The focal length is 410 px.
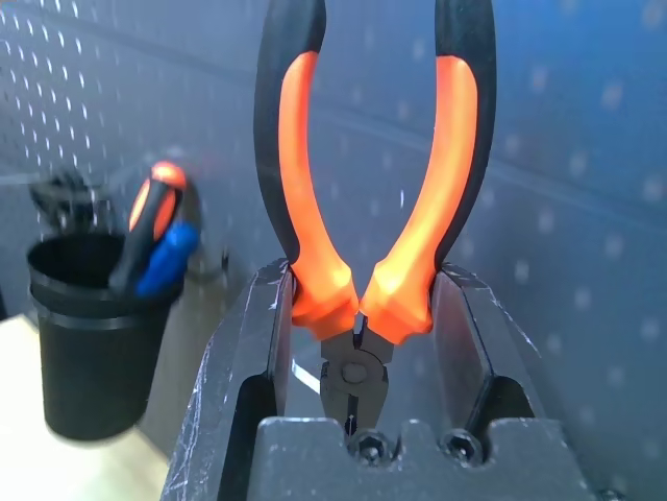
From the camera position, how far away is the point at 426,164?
0.188m

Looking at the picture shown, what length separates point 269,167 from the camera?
0.099 metres

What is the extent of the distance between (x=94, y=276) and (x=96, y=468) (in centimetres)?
31.1

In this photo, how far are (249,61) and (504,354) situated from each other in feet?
0.686

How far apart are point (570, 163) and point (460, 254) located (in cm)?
5.8

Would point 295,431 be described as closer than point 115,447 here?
Yes

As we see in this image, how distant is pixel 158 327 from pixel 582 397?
219 mm

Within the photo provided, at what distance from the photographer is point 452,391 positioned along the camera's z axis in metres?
0.099

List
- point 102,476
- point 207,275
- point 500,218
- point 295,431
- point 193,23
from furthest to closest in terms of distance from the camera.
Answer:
point 102,476, point 207,275, point 193,23, point 500,218, point 295,431

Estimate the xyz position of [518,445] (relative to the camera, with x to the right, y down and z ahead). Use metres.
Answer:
(0.029, 0.030, 0.063)

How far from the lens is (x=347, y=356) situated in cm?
12.7

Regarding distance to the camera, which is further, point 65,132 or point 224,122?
point 65,132

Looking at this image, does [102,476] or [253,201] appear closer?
[253,201]

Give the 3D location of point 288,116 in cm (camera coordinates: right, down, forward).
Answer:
(-0.9, -3.0, 9.4)

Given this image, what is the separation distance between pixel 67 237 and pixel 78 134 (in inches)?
6.20

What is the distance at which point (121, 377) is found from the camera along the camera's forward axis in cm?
24.2

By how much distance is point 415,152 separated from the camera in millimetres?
190

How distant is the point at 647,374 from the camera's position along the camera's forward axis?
16.0cm

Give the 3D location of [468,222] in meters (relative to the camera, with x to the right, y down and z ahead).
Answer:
(0.063, -0.012, 0.184)

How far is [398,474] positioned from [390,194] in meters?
0.158

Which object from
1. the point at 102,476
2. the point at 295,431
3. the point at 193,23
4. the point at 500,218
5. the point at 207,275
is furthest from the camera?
the point at 102,476

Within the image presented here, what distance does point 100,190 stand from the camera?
364 mm

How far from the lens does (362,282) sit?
228mm
